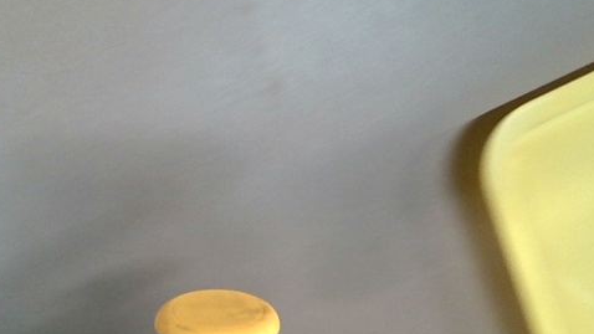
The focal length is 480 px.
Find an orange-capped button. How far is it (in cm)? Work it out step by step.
Position in the image: (220, 327)
Endpoints: (155, 328), (278, 328)
Size in the image = 278 - 155 = 123 px
Real size ≈ 3.8 cm
Depth = focal length * real size / size in the image = 480 * 3.8 / 123 = 14.8 cm
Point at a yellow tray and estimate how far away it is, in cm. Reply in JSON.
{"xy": [562, 157], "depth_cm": 31.0}
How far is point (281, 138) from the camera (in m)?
0.29
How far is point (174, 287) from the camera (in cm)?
29.4
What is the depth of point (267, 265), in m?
0.30
